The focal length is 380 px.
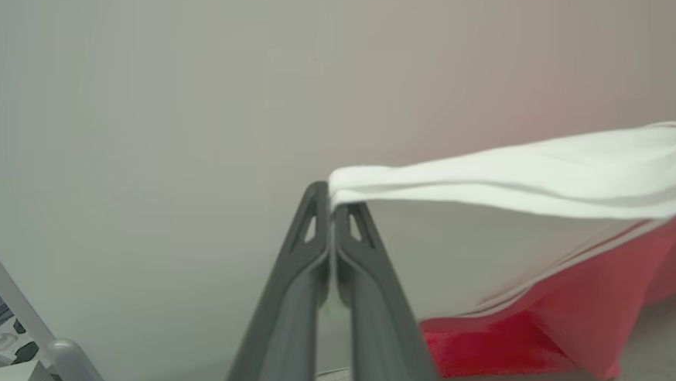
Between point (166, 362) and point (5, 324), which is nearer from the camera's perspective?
point (166, 362)

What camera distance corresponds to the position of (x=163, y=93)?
0.33 meters

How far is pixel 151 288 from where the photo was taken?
44.7cm

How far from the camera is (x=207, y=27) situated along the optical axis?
12.26 inches

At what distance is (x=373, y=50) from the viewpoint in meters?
0.34

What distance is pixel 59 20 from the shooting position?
11.44 inches

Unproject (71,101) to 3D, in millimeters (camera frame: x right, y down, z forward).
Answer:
(-244, -82, 325)

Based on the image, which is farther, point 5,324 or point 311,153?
point 5,324

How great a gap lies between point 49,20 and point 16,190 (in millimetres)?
182

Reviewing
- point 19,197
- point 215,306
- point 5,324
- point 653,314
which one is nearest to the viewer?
point 653,314

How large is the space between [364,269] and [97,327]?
524 millimetres

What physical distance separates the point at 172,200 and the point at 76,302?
0.20 meters

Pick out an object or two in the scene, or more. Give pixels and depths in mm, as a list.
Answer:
- plain pale wall (210, 56): 324 mm

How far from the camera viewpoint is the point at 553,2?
344mm

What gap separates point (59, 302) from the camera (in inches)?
17.38

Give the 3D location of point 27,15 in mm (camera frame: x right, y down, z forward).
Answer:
(-258, -145, 285)

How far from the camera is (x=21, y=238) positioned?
0.39m

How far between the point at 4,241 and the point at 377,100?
43.1cm
